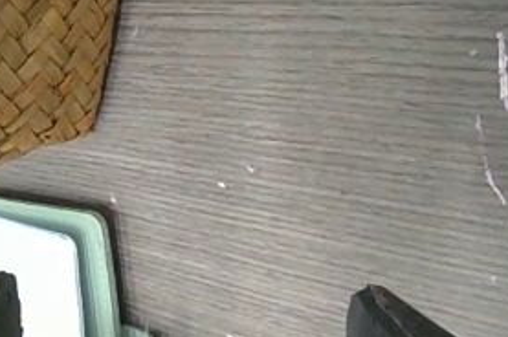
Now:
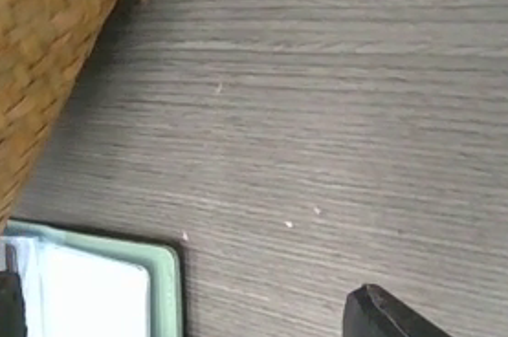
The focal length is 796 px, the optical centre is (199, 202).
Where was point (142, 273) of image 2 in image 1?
[68, 243]
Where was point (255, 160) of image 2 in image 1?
[180, 113]
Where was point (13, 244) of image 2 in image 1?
out of view
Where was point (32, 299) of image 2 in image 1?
out of view
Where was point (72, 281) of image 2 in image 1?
out of view
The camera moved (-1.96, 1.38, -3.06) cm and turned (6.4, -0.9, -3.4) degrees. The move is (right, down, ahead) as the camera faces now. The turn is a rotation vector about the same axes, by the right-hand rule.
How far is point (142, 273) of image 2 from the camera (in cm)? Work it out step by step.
Same point in image 1: (68, 243)
Lens distortion: small
Without the rotation = (68, 243) rotated by (-6.4, 0.9, 3.4) degrees = (75, 325)
Parallax in x = 75 − 142 = -67 px
Pixels from centre = 75 − 199 = -124 px
Depth = (focal length × move right − pixels from centre × move ahead) / parallax = (796 × (-1.96) − (-124) × (-3.06)) / (-67) = (-1560.16 − 379.44) / (-67) = -1939.6 / (-67) = 28.9 cm
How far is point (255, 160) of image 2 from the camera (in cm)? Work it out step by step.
Same point in image 1: (180, 113)
Lens distortion: small
Without the rotation = (180, 113) rotated by (-6.4, 0.9, 3.4) degrees = (195, 202)
Parallax in x = 195 − 255 = -60 px
Pixels from centre = 195 − 199 = -4 px
Depth = (focal length × move right − pixels from centre × move ahead) / parallax = (796 × (-1.96) − (-4) × (-3.06)) / (-60) = (-1560.16 − 12.24) / (-60) = -1572.4 / (-60) = 26.2 cm
